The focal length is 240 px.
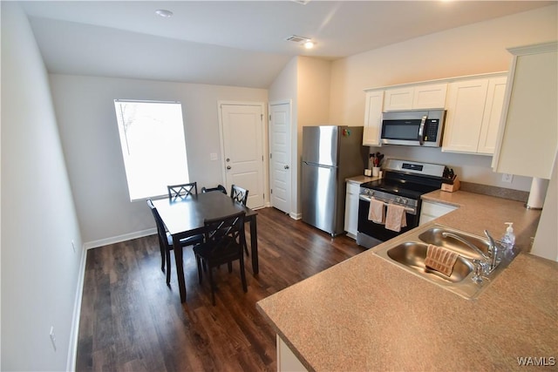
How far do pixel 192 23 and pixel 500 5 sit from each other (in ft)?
9.48

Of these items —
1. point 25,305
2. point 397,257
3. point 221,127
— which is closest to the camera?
point 25,305

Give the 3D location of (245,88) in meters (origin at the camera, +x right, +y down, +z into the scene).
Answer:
(-0.61, -1.77, 4.45)

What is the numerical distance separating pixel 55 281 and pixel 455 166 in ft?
13.1

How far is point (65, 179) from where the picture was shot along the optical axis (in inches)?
118

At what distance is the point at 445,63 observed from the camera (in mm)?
2861

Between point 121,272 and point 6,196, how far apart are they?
6.61ft

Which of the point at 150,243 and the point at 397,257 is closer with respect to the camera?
the point at 397,257

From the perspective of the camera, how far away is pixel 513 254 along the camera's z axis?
145cm

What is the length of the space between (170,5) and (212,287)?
258 cm

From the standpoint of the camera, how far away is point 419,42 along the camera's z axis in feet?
10.0

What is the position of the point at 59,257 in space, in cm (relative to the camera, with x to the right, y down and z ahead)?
(-181, 59, 202)

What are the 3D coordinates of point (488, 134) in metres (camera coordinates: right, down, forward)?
(2.04, -0.50, 2.38)

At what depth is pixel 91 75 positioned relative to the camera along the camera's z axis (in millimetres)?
3201

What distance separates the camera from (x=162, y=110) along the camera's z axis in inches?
150

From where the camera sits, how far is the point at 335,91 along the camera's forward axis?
4.21 metres

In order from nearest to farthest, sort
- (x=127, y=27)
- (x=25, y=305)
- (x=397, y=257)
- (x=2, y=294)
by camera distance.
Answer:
1. (x=2, y=294)
2. (x=25, y=305)
3. (x=397, y=257)
4. (x=127, y=27)

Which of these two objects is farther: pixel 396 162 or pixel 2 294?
pixel 396 162

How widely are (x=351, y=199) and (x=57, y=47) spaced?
13.0ft

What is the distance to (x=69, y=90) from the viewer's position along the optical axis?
10.3 feet

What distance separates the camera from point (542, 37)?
7.30 ft

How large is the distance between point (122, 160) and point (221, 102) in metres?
1.82
